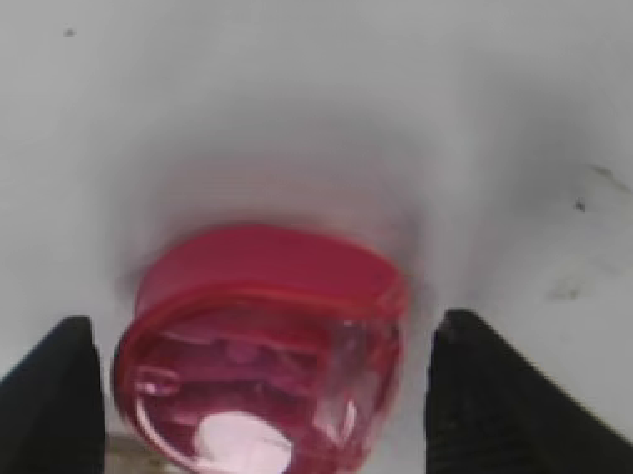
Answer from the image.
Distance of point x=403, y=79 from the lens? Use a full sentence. Seen from the camera, point x=403, y=79 lies at a depth of 0.11 metres.
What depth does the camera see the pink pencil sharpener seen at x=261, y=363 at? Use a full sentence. Along the camera's viewing axis, the pink pencil sharpener seen at x=261, y=363 is 0.12 metres out.
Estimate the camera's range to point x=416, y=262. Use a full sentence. The z-distance from the camera to point x=416, y=262 is 0.13 metres.
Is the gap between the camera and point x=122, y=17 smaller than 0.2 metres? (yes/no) yes
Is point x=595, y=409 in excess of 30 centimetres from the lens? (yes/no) no
